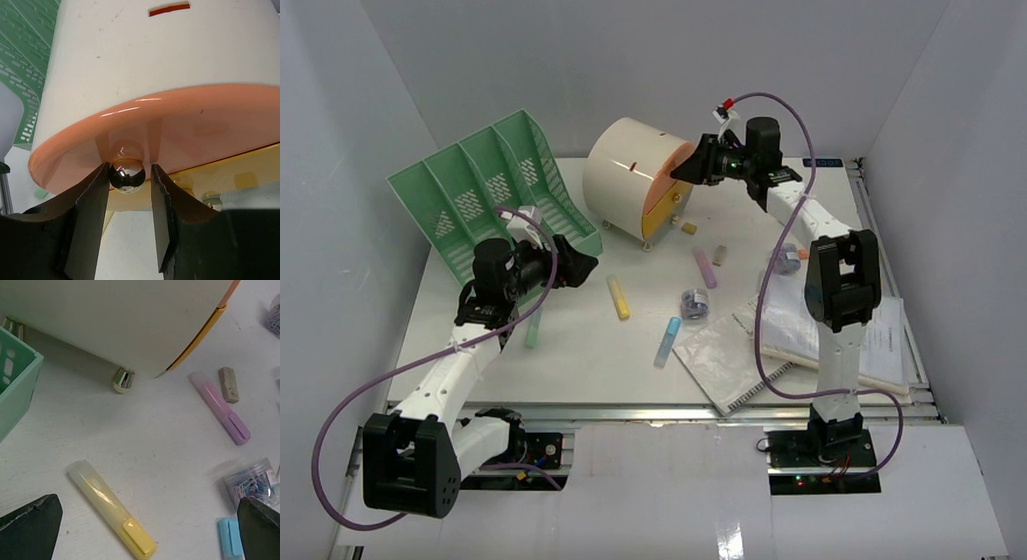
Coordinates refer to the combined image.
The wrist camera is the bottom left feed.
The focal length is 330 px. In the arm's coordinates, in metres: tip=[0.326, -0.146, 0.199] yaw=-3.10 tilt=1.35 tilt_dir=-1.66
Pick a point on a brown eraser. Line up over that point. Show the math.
Brown eraser: at (229, 383)
Where the gripper would land: (58, 559)
Offset right in the image ~ 0.207 m
Offset up in the image ~ 0.263 m
Image right, in the arm's axes = (cos(yaw), sin(yaw)) = (cos(-3.10), sin(-3.10)) = (-0.999, -0.042)
Image up, in the arm's axes = (-sin(yaw), cos(yaw)) = (0.042, -0.999)
Move = offset right * image right + offset up * image up = 0.207 * (-0.999, -0.042) + 0.263 * (0.042, -0.999) = (-0.196, -0.271) m
New position = tip + move = (0.326, -0.146) + (-0.196, -0.271) = (0.130, -0.417) m
Length of the move = sqrt((-0.196)**2 + (-0.271)**2) = 0.334 m
Lined up to begin with (within 0.02 m)? 0.334 >= 0.02, so no
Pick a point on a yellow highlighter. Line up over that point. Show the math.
Yellow highlighter: at (112, 510)
Where the gripper would land: (58, 559)
Offset right in the image ~ 0.043 m
Offset up in the image ~ 0.049 m
Image right, in the arm's axes = (cos(yaw), sin(yaw)) = (cos(-3.10), sin(-3.10)) = (-0.999, -0.042)
Image up, in the arm's axes = (-sin(yaw), cos(yaw)) = (0.042, -0.999)
Move = offset right * image right + offset up * image up = 0.043 * (-0.999, -0.042) + 0.049 * (0.042, -0.999) = (-0.041, -0.051) m
New position = tip + move = (0.326, -0.146) + (-0.041, -0.051) = (0.285, -0.197) m
Length of the move = sqrt((-0.041)**2 + (-0.051)**2) = 0.065 m
Lined up to begin with (within 0.02 m)? 0.065 >= 0.02, so no
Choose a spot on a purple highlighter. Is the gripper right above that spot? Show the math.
Purple highlighter: at (219, 407)
Where the gripper would land: (58, 559)
Offset right in the image ~ 0.183 m
Offset up in the image ~ 0.213 m
Image right, in the arm's axes = (cos(yaw), sin(yaw)) = (cos(-3.10), sin(-3.10)) = (-0.999, -0.042)
Image up, in the arm's axes = (-sin(yaw), cos(yaw)) = (0.042, -0.999)
Move = offset right * image right + offset up * image up = 0.183 * (-0.999, -0.042) + 0.213 * (0.042, -0.999) = (-0.174, -0.220) m
New position = tip + move = (0.326, -0.146) + (-0.174, -0.220) = (0.152, -0.366) m
Length of the move = sqrt((-0.174)**2 + (-0.220)**2) = 0.280 m
Lined up (within 0.02 m)? 0.280 >= 0.02, so no
